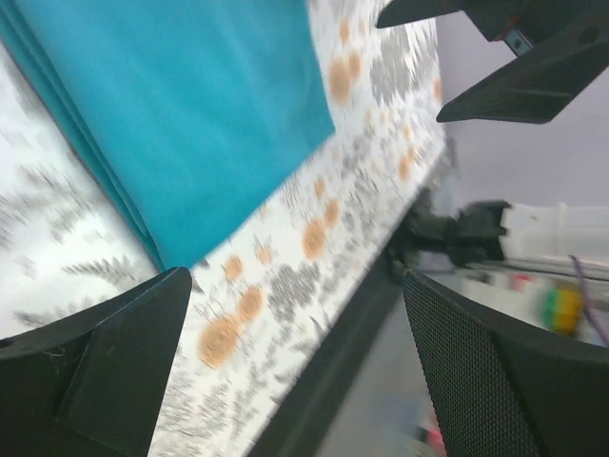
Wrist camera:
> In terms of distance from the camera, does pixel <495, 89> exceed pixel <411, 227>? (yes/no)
No.
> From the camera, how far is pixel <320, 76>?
0.341 metres.
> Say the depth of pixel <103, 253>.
0.211 metres.
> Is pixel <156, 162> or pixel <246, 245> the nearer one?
Pixel <156, 162>.
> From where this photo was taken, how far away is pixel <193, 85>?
0.225 metres.
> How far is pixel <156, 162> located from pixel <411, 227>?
0.466 metres.
